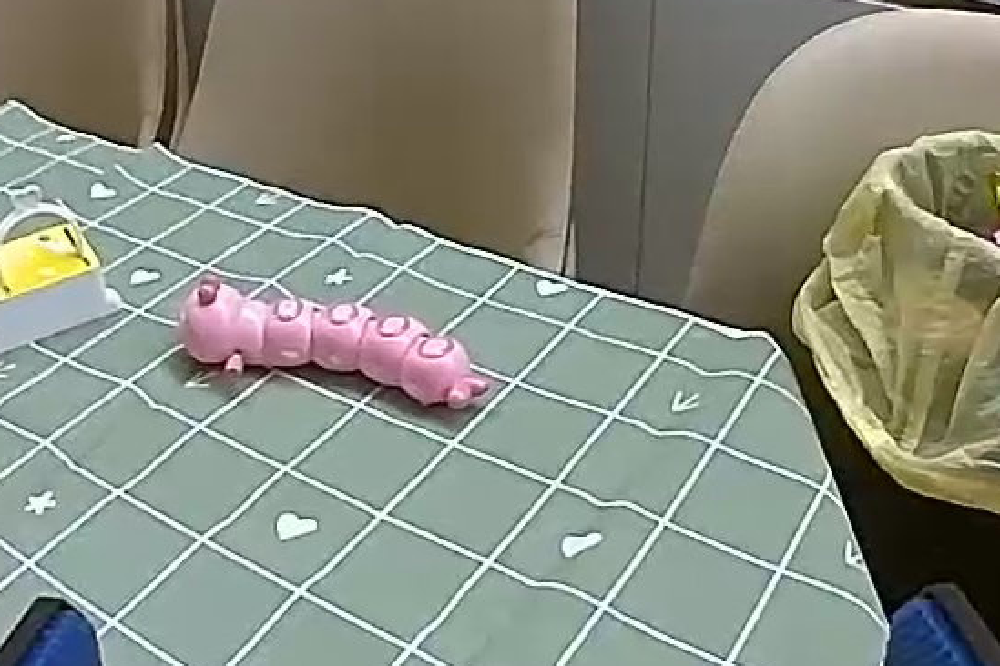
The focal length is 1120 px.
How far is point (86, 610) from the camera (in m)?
0.38
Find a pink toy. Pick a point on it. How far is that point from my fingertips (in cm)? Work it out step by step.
Where the fingertips would meet: pixel (486, 613), depth ~ 13.1 cm
Pink toy: pixel (230, 332), depth ~ 49.0 cm
Ahead = object depth - fingertip depth = 49.0 - 13.1 = 35.9 cm
Right of the fingertips ~ -11.5 cm
Down from the fingertips ~ -3.1 cm
Total distance = sqrt(ahead**2 + right**2 + down**2) = sqrt(35.9**2 + (-11.5)**2 + (-3.1)**2) = 37.8 cm
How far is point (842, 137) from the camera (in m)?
0.58
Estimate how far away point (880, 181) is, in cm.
51.4
